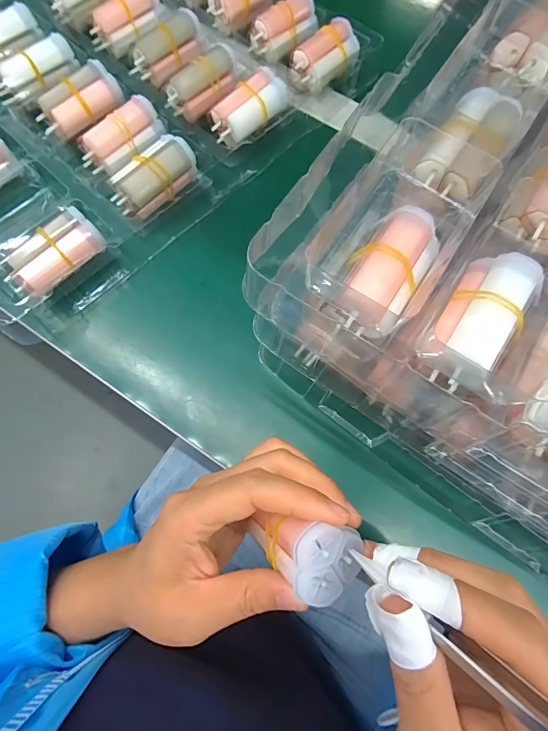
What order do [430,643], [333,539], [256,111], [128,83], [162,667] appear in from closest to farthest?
[430,643] < [333,539] < [162,667] < [256,111] < [128,83]

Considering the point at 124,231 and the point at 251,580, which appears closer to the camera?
the point at 251,580

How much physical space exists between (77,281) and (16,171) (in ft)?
0.36

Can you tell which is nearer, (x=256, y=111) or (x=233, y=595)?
(x=233, y=595)

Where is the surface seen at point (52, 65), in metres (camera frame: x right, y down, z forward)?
(-0.184, -0.249, 0.309)

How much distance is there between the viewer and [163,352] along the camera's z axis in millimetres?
271

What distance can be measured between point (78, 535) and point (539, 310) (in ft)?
1.07

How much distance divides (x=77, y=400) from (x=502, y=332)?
90.1 centimetres

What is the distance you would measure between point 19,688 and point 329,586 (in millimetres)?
141

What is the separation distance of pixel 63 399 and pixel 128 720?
0.82 metres

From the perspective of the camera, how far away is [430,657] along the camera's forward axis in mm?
131

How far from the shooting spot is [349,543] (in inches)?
6.49

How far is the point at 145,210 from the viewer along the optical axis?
28.5 centimetres

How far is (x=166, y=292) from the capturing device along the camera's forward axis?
28.3cm

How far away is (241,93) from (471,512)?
353 millimetres

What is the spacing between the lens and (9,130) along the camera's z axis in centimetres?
29.8

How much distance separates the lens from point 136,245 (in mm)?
290

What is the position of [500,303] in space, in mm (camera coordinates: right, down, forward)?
(102, -28, 168)

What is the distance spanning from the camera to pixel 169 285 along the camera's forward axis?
284 millimetres

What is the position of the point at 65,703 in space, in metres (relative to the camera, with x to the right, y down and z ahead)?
(-0.093, 0.150, 0.164)

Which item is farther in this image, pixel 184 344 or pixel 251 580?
pixel 184 344

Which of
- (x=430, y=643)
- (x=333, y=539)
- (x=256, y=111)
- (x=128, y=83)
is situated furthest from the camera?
(x=128, y=83)

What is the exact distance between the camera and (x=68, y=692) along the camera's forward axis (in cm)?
16.8
